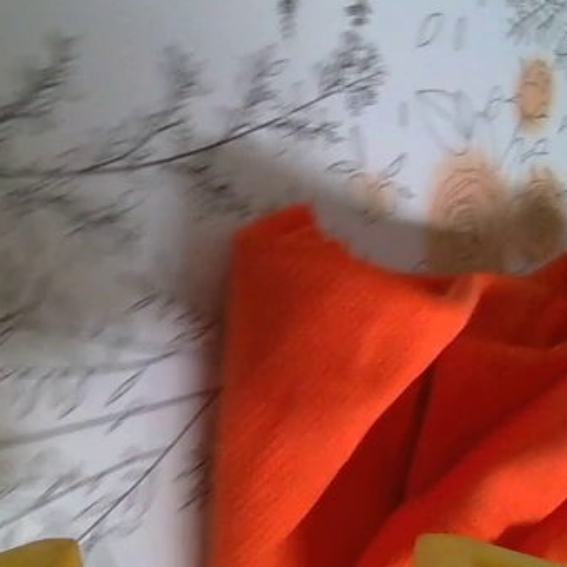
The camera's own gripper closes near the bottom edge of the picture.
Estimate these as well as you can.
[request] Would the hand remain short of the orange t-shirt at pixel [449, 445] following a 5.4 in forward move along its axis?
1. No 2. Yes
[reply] 1.
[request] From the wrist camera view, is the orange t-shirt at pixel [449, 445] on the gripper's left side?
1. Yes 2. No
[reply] 2.
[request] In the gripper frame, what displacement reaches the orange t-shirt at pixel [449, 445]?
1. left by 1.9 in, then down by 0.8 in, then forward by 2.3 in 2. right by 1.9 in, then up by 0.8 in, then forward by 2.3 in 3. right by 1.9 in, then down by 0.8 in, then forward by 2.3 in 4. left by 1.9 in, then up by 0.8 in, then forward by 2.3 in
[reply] 3.
